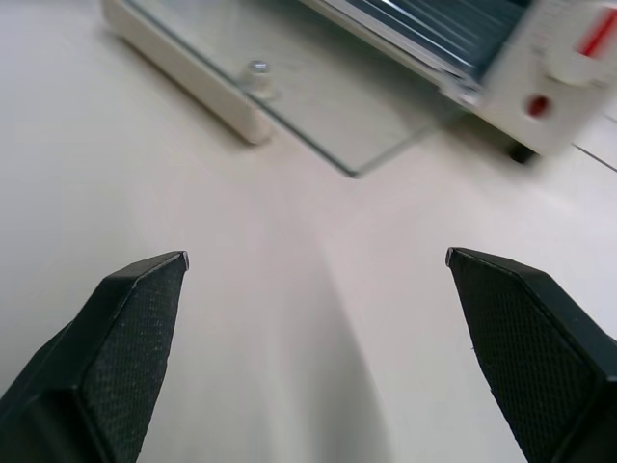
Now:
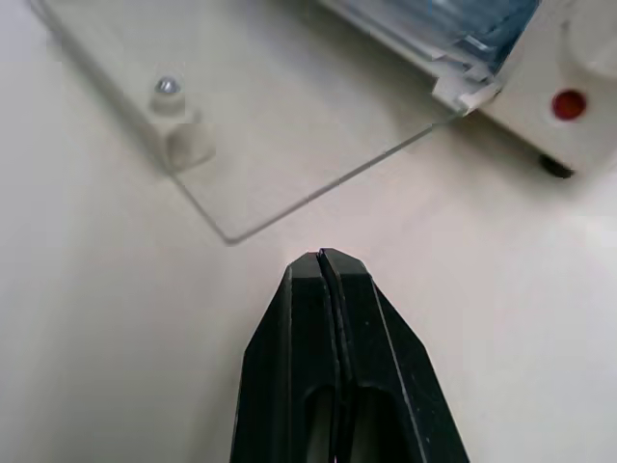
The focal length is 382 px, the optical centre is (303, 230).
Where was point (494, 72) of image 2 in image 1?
[478, 83]
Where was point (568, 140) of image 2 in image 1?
[537, 133]
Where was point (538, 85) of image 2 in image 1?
[516, 92]
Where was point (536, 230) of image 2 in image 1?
[516, 201]
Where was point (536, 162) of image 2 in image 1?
[505, 153]
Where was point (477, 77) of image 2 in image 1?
[469, 85]
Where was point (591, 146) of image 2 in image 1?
[553, 137]
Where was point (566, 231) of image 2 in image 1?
[536, 203]
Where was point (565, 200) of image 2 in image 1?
[531, 181]
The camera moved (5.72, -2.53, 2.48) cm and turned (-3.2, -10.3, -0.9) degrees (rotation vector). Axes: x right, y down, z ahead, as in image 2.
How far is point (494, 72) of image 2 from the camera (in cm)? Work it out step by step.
Same point in image 1: (478, 83)
Lens distortion: small
Without the rotation = (478, 83) rotated by (3.2, 10.3, 0.9) degrees = (579, 44)
Parallax in x = 579 − 494 = 85 px
Pixels from centre = 579 − 303 = 276 px
Depth = (focal length × move right − pixels from centre × move ahead) ÷ parallax = (382 × 5.72 − 276 × 2.48) ÷ 85 = (2185.04 − 684.48) ÷ 85 = 1500.56 ÷ 85 = 17.7 cm
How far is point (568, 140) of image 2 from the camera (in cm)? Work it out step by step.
Same point in image 1: (537, 133)
Lens distortion: small
Without the rotation = (537, 133) rotated by (3.2, 10.3, 0.9) degrees = (652, 99)
Parallax in x = 652 − 568 = 84 px
Pixels from centre = 652 − 303 = 349 px
Depth = (focal length × move right − pixels from centre × move ahead) ÷ parallax = (382 × 5.72 − 349 × 2.48) ÷ 84 = (2185.04 − 865.52) ÷ 84 = 1319.52 ÷ 84 = 15.7 cm
